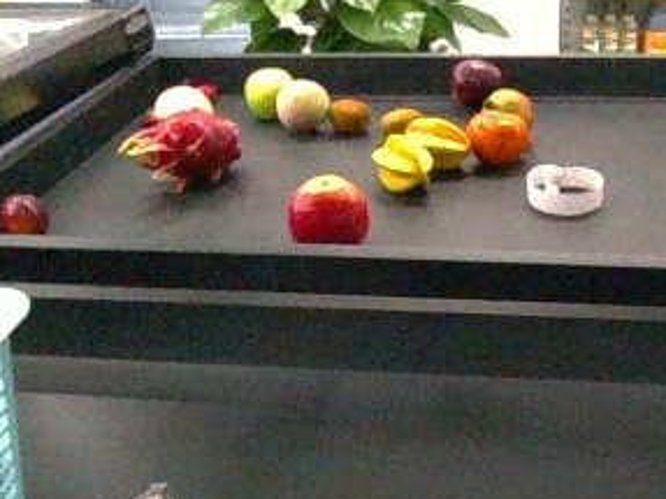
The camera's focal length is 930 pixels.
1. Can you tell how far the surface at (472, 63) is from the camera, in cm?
148.9 cm
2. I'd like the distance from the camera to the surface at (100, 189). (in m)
1.301 m
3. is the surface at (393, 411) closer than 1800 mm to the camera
yes
